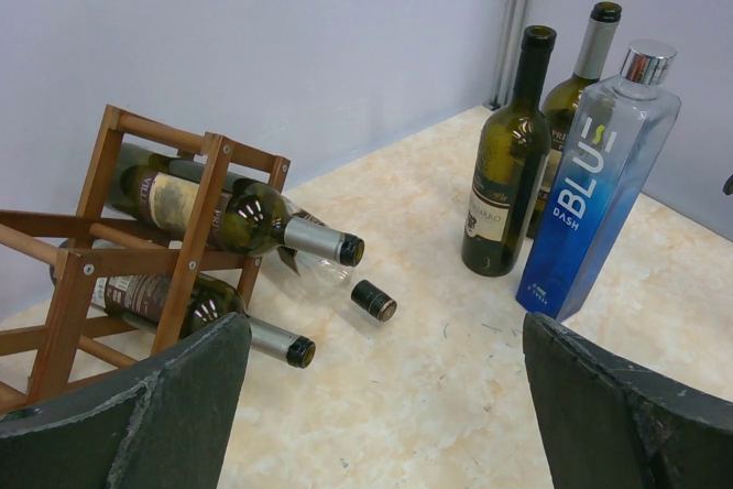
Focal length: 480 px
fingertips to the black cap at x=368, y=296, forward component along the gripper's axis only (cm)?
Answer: about 23.4 centimetres
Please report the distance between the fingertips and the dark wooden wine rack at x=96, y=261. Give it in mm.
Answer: about 263 millimetres
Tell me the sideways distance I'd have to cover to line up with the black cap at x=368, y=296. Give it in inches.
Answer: left by 0.7 inches
